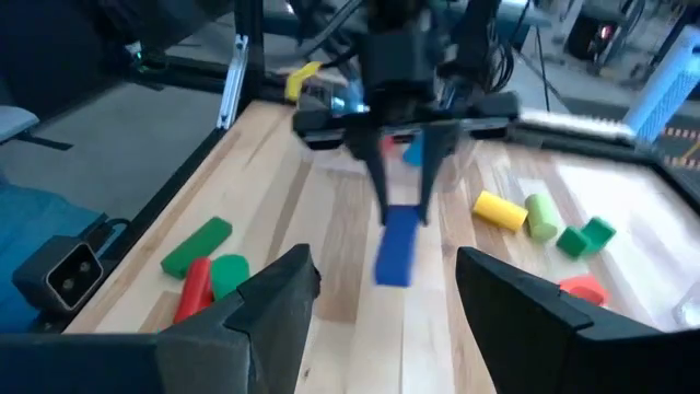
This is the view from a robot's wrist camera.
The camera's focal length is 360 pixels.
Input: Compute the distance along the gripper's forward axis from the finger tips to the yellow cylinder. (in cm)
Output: 31.6
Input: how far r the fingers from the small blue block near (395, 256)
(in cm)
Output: 13.8
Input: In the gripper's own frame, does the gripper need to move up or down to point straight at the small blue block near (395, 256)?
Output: down
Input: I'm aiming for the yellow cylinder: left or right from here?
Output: right
